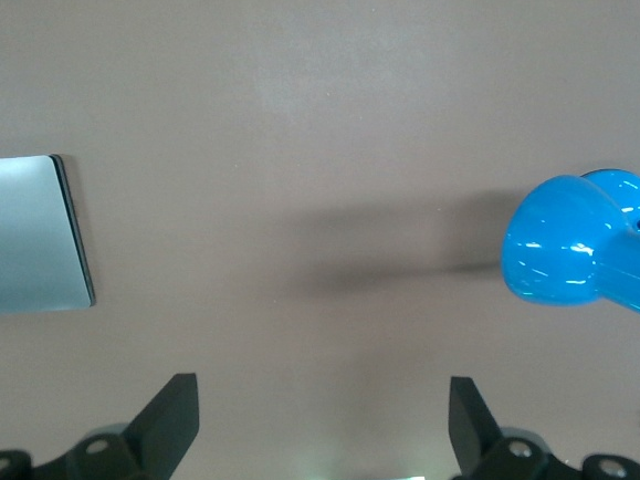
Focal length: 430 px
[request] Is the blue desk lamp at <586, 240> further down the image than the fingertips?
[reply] no
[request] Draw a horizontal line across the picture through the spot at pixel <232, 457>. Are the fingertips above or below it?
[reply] above
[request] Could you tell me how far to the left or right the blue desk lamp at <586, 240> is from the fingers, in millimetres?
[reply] right by 181 millimetres
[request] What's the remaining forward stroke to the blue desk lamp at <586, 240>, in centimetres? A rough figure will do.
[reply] 15 centimetres
